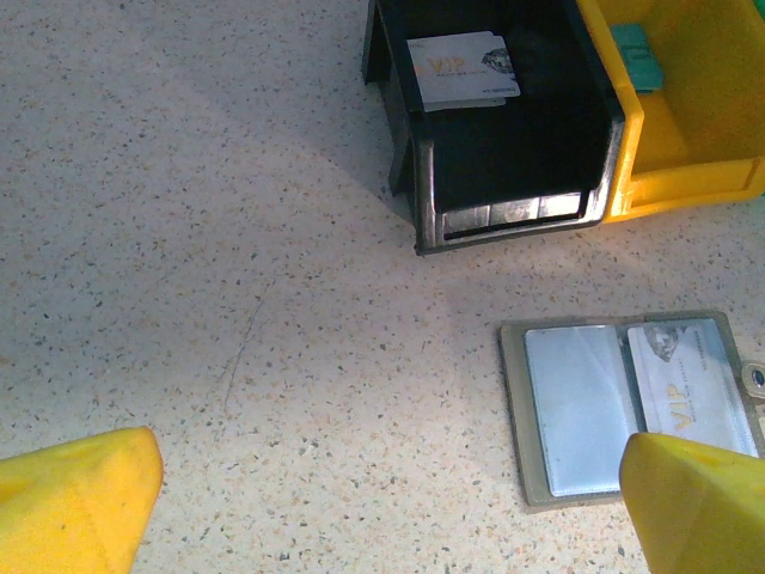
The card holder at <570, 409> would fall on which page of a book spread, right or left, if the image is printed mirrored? left
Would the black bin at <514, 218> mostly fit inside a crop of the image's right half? yes
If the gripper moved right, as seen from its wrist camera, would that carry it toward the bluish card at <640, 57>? yes
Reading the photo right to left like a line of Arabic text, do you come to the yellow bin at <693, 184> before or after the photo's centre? before
